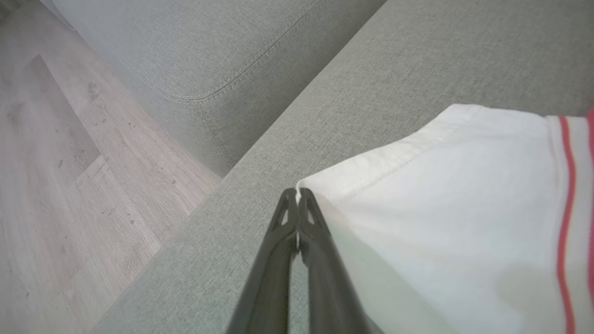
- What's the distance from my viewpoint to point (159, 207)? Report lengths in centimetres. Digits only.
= 62.4
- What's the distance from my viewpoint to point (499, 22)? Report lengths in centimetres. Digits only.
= 16.7
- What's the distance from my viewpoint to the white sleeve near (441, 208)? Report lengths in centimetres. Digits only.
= 12.3
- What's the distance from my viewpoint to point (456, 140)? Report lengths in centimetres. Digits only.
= 13.6
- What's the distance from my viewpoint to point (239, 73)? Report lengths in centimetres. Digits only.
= 27.7
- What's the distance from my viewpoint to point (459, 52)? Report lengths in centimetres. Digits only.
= 16.6
